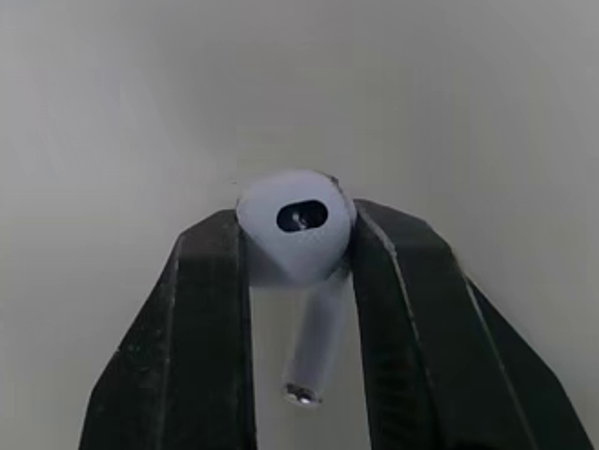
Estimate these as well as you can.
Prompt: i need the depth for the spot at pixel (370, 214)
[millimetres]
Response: 95 millimetres.

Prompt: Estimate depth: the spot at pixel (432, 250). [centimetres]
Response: 8.1 centimetres.

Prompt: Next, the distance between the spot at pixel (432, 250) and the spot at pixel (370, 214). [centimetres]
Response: 1.6 centimetres.

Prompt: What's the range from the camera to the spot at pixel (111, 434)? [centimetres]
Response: 6.4 centimetres.

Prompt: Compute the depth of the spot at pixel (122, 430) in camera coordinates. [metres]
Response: 0.064 metres.

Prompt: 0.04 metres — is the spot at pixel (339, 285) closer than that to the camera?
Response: No.

